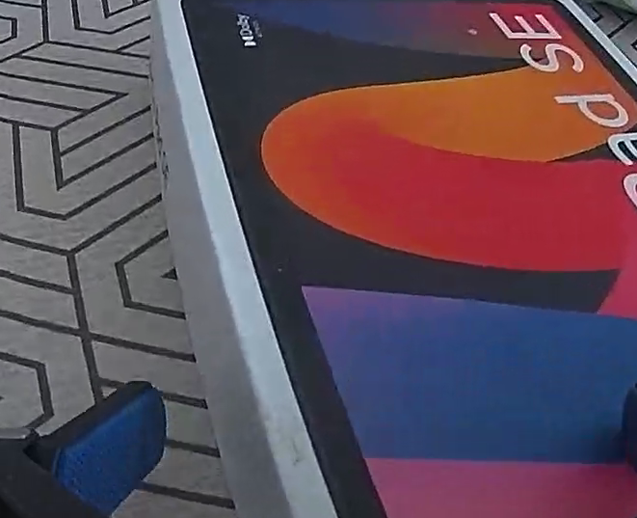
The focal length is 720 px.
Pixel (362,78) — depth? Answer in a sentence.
It's 21.8 cm away.
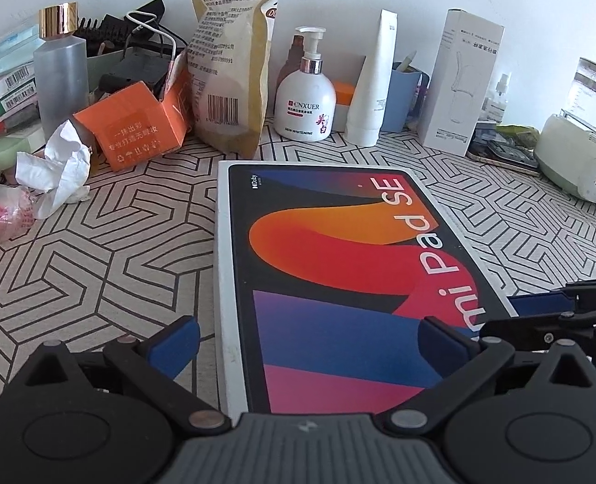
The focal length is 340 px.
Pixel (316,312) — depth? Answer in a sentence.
It's 17.0 cm away.
